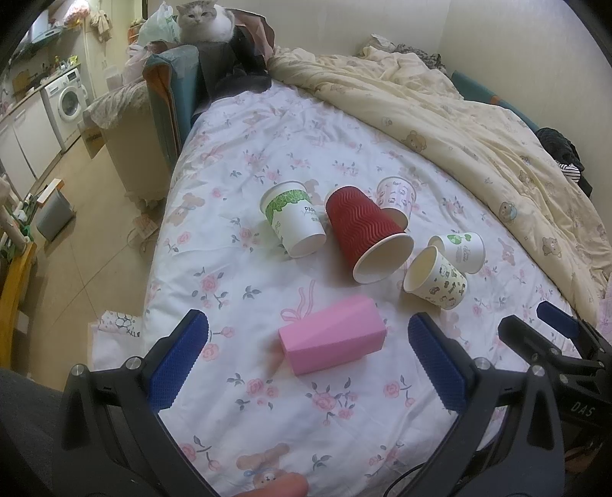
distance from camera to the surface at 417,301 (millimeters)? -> 292
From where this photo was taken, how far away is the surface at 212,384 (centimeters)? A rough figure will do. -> 19
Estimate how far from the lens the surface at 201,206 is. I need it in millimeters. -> 316
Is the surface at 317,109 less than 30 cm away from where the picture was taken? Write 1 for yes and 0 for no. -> 0
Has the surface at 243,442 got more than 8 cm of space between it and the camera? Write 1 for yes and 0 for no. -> 1
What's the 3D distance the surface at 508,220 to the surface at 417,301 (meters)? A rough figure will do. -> 0.34
